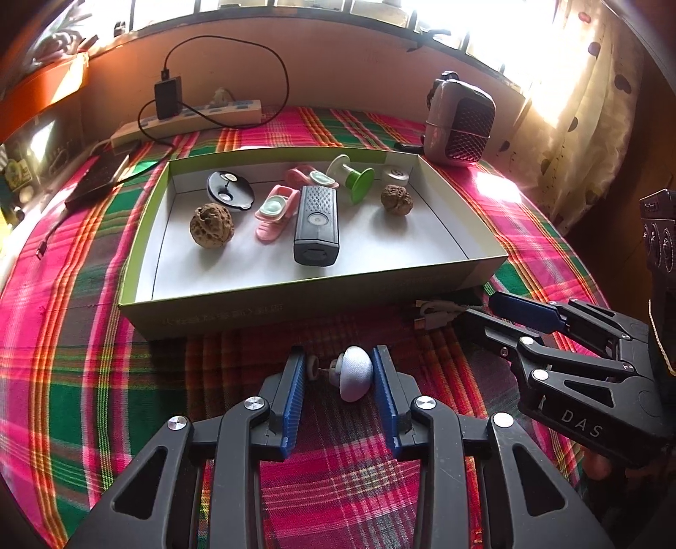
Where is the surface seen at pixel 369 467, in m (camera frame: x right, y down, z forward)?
(0.015, 0.085, 0.101)

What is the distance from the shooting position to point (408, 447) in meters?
0.06

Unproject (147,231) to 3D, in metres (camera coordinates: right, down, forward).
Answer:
(-0.120, -0.035, 0.129)

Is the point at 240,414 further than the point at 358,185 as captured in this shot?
No

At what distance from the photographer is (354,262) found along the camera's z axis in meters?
0.18

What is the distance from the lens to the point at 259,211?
0.16 m

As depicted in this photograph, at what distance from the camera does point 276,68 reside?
1.138 ft

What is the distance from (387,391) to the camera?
87mm

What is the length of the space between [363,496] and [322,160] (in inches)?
9.74

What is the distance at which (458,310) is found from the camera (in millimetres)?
150

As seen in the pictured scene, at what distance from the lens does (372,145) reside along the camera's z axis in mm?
329

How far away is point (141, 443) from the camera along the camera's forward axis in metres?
0.08

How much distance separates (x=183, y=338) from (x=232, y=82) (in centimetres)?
47.8

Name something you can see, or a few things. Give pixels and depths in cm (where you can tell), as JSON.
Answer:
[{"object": "grey mesh-fronted heater", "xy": [460, 121]}, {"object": "shallow green-edged box", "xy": [295, 304], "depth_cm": 12.7}, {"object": "folded grey cable", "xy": [439, 315]}, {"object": "green spool", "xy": [360, 178], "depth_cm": 19.4}, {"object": "dark tablet", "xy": [101, 175]}, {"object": "black charger", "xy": [166, 99], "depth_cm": 25.2}]

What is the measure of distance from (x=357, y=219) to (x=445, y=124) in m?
0.21

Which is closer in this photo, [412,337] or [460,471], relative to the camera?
[460,471]

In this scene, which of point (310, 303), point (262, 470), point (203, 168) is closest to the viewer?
point (262, 470)

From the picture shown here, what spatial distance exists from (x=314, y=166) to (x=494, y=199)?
25.5 cm
